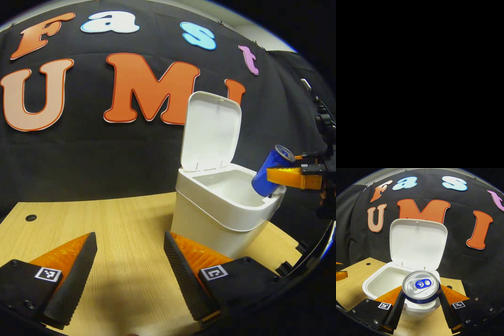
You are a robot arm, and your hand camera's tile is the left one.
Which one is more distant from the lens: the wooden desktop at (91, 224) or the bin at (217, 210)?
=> I think the wooden desktop.
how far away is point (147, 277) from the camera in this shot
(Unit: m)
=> I'd say 0.289 m.
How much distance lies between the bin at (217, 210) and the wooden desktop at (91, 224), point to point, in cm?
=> About 44.8 cm apart.
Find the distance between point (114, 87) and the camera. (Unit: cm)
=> 40.7 cm.
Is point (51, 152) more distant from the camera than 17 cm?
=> Yes
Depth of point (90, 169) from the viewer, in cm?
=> Its depth is about 51.1 cm.
